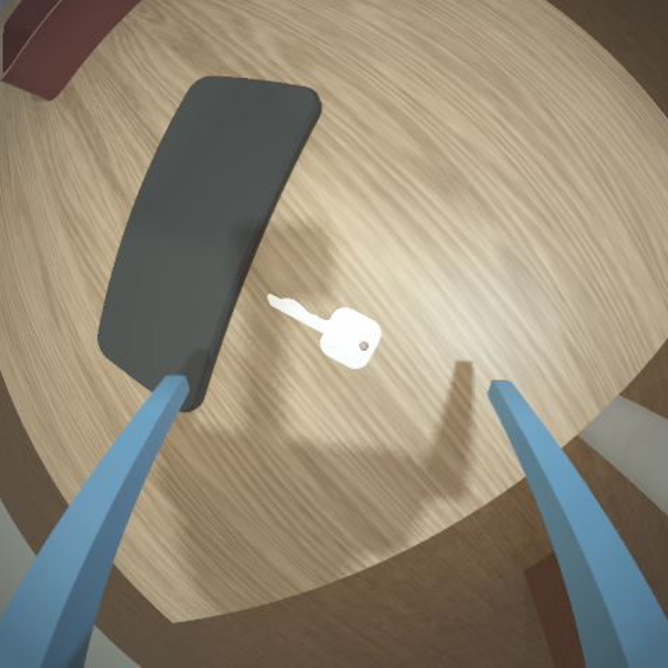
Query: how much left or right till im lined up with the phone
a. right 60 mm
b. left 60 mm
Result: b
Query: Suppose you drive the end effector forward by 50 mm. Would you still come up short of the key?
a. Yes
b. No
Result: b
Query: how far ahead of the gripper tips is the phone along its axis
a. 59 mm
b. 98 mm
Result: a
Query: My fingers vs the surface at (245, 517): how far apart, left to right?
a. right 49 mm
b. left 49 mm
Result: b
